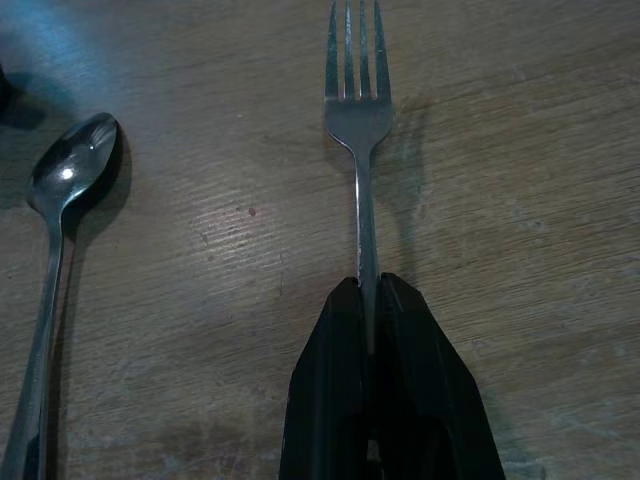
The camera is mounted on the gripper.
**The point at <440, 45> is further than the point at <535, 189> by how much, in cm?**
Subtracting the depth of the point at <535, 189> from that of the point at <440, 45> gives 3 cm.

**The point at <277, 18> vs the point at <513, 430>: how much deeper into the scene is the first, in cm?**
The front-to-back separation from the point at <513, 430> back to the point at <277, 18> is 7 cm.

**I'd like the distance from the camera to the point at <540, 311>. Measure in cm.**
The range from the camera to the point at <540, 311> is 11 cm.

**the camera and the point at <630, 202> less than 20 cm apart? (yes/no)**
Yes.

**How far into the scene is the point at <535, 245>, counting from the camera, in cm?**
The distance from the camera to the point at <535, 245> is 12 cm.

